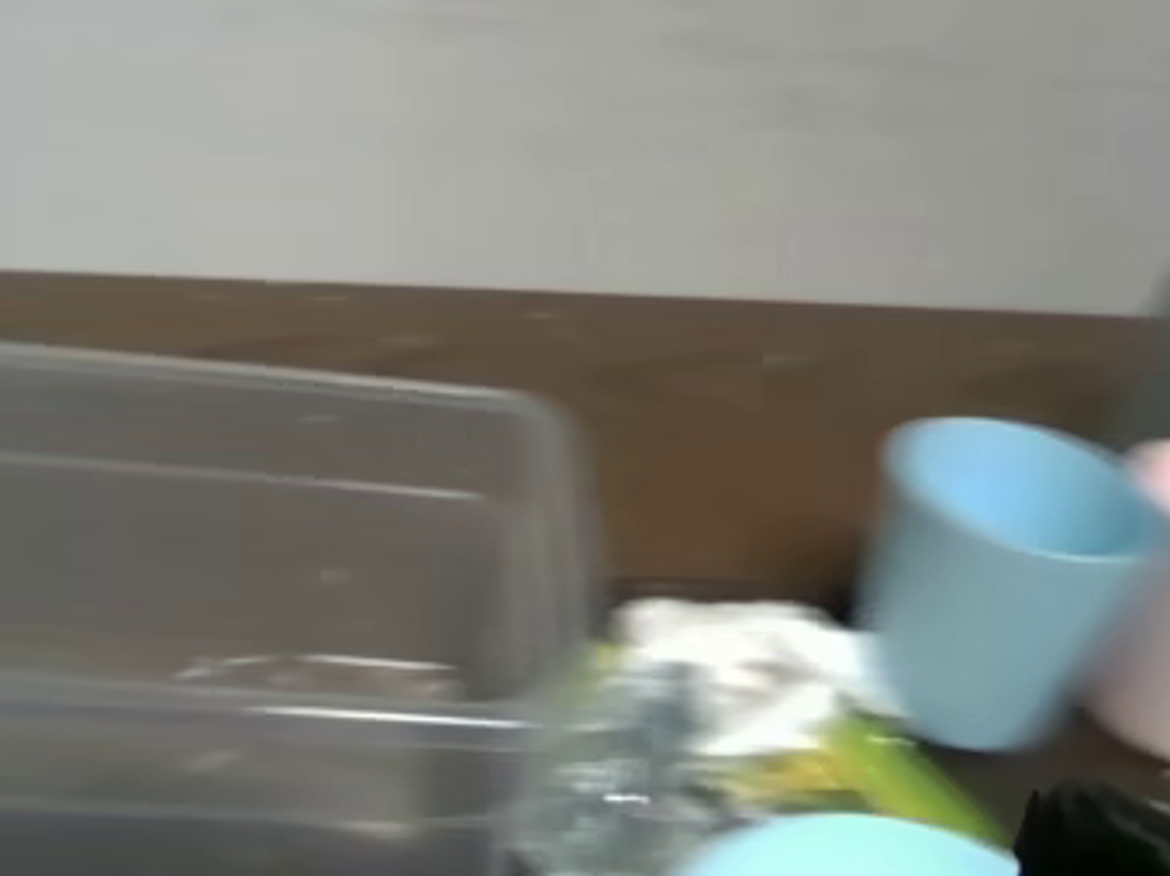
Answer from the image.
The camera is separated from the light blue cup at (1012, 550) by 11.6 inches.
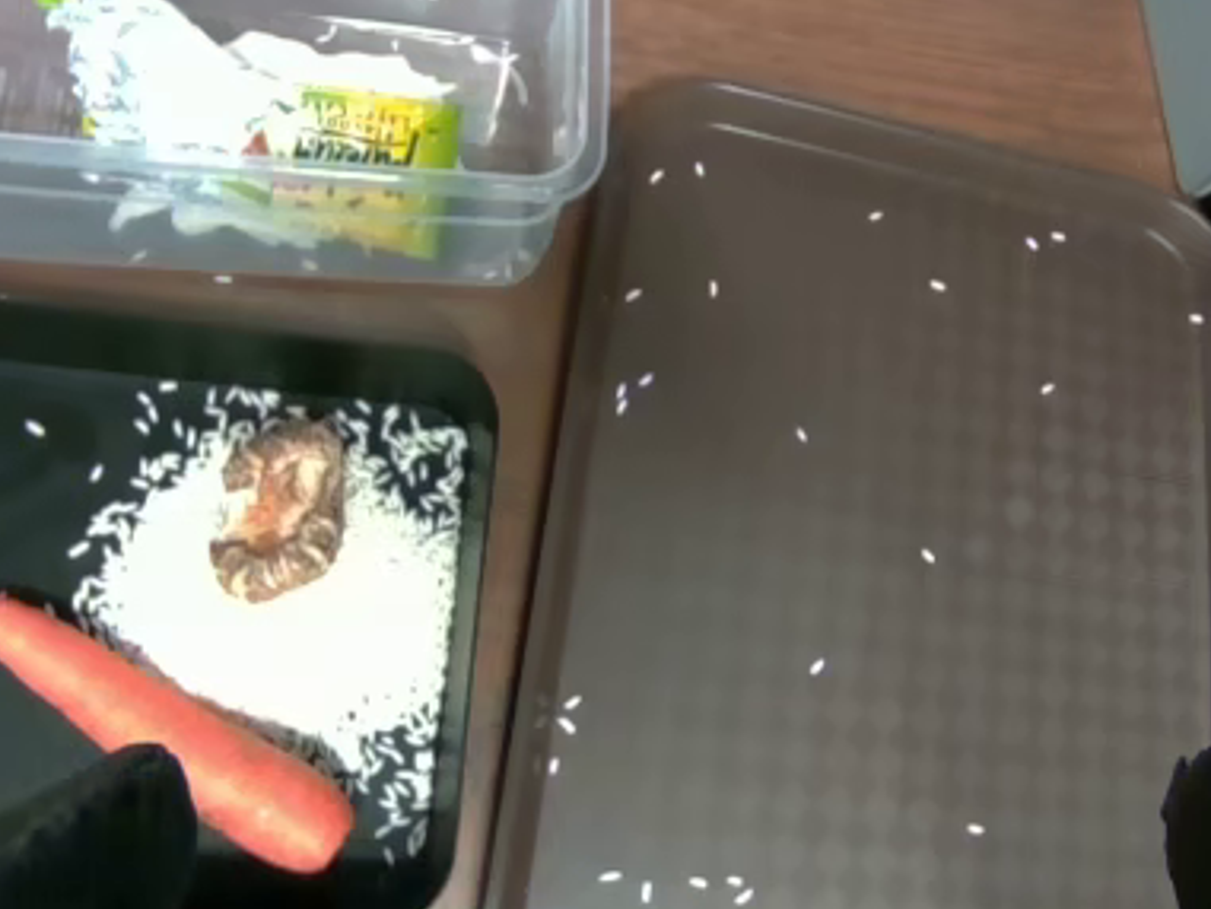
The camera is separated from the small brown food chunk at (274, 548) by 13.2 inches.
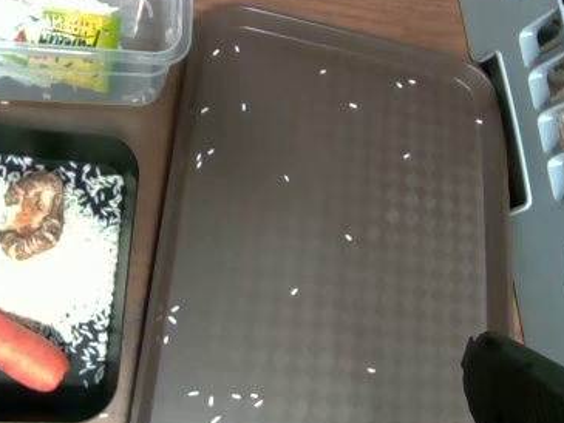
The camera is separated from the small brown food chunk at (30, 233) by 13.2 inches.
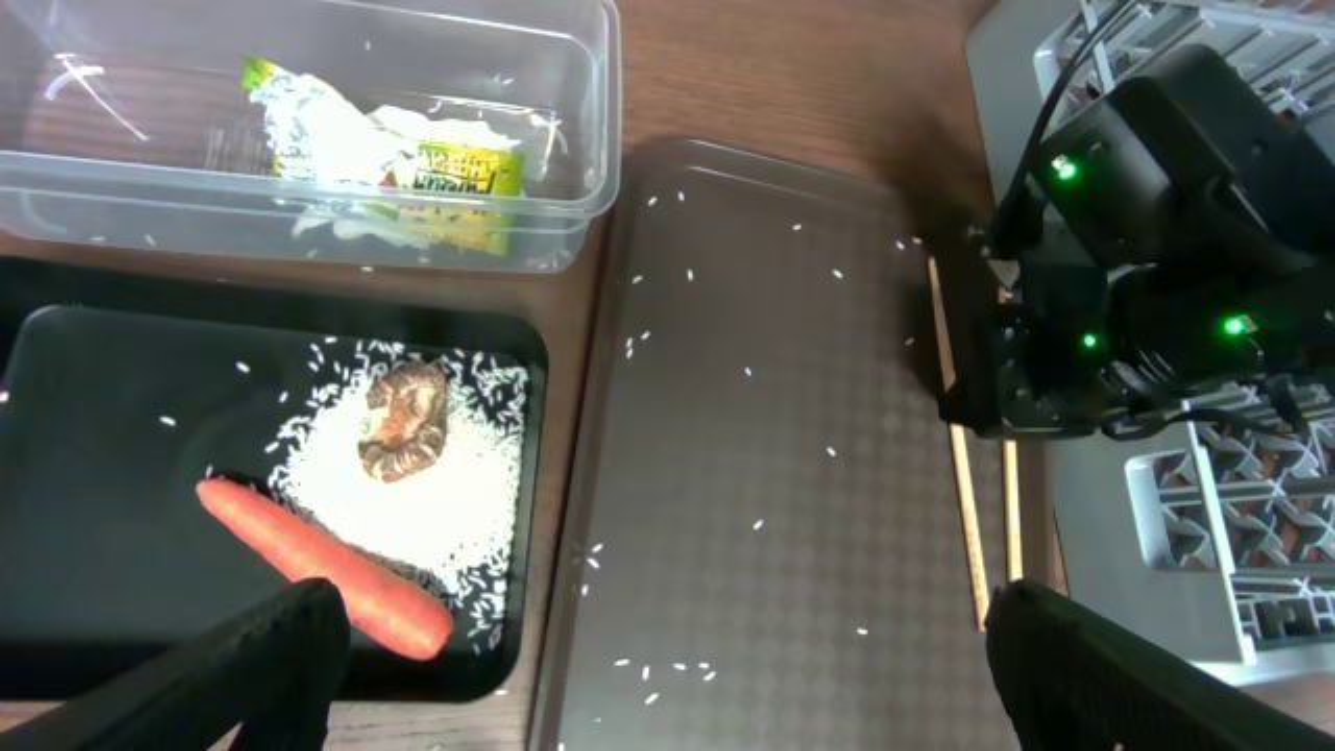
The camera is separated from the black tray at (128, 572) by 12.4 inches.
